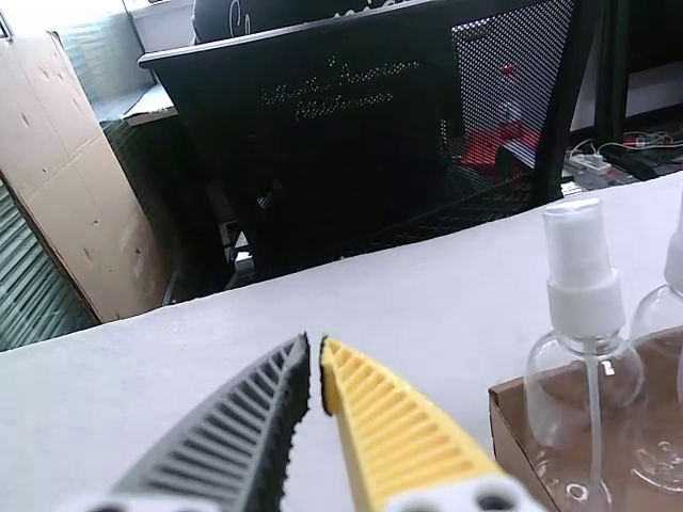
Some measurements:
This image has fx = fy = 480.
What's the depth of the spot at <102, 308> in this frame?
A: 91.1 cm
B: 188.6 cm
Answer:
A
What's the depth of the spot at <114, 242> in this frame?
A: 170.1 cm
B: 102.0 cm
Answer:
B
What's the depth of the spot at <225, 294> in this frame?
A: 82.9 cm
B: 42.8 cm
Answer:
B
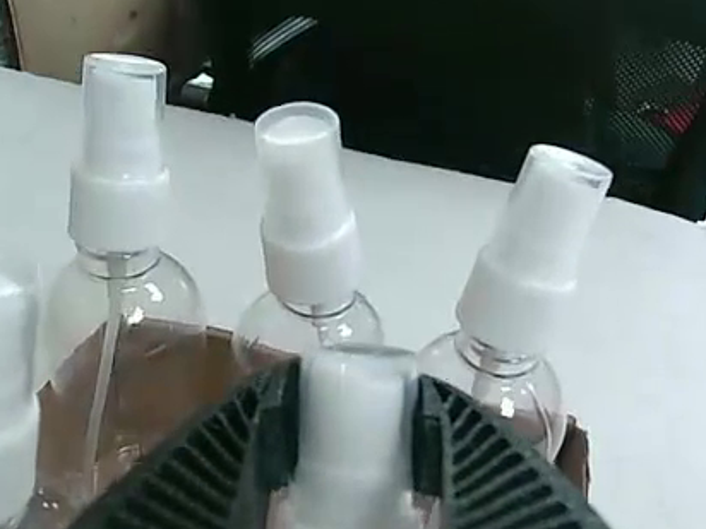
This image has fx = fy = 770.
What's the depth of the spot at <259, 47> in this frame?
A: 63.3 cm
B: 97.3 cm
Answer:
A
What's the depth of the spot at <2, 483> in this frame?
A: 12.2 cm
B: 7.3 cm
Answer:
A
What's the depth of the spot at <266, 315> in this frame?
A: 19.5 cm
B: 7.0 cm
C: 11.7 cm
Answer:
A
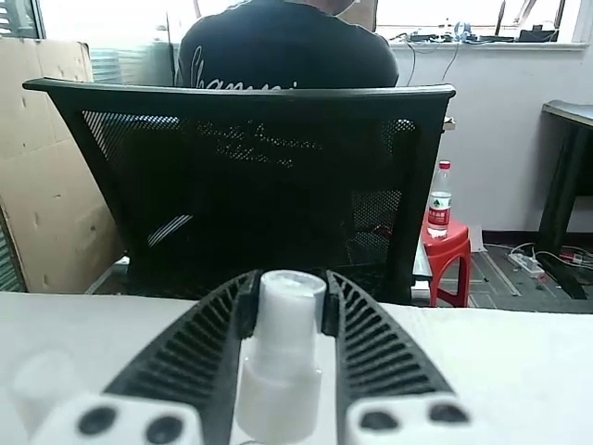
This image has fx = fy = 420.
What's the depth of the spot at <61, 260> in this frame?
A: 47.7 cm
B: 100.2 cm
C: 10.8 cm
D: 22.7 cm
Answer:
B
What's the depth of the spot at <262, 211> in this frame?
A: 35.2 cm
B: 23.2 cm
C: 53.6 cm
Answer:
C
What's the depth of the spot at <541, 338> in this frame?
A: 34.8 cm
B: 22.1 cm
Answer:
A
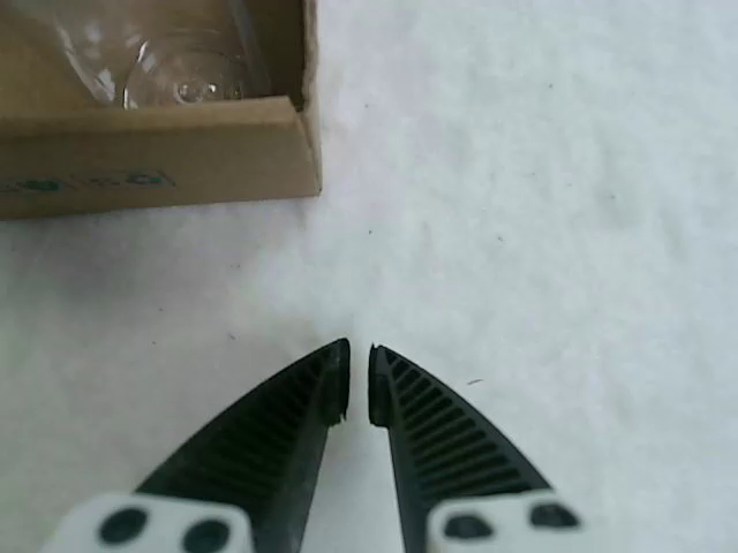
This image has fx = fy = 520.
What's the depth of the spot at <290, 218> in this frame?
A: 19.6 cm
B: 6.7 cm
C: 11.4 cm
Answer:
A
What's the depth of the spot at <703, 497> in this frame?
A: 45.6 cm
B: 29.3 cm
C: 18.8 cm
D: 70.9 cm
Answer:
C
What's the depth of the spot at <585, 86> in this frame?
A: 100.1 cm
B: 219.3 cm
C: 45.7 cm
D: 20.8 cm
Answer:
D
